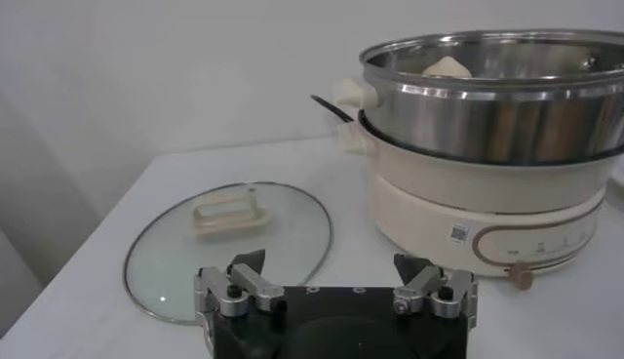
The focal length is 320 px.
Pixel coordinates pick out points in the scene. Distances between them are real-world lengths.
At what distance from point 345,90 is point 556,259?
28.3cm

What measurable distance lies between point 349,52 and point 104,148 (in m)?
0.568

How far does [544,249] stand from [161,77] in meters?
0.679

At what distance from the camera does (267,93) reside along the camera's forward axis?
26.00 inches

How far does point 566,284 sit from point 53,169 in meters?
0.956

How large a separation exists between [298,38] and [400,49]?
234mm

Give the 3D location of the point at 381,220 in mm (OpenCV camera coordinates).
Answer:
(86, 51, 406)

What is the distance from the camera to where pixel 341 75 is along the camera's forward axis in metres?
0.649

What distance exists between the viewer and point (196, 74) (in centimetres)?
63.5

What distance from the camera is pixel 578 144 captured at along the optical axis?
26.1cm

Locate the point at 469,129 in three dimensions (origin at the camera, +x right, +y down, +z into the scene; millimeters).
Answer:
(134, -44, 275)

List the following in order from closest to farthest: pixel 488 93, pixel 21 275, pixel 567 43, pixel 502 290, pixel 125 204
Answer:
1. pixel 488 93
2. pixel 502 290
3. pixel 567 43
4. pixel 125 204
5. pixel 21 275

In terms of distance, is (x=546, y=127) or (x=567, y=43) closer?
(x=546, y=127)

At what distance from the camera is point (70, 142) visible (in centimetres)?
69.5

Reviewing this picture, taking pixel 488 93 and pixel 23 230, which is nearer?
pixel 488 93

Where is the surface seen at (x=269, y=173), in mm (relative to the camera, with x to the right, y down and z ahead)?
(-82, -14, 600)

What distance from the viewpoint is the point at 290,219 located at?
476 millimetres

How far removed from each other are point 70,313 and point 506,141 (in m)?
0.491

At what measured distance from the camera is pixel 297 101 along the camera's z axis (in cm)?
67.3

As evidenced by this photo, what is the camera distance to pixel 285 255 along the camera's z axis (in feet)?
1.357

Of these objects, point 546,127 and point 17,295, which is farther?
point 17,295

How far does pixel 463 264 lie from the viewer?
13.59 inches

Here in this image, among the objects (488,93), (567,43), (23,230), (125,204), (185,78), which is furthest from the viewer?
(23,230)
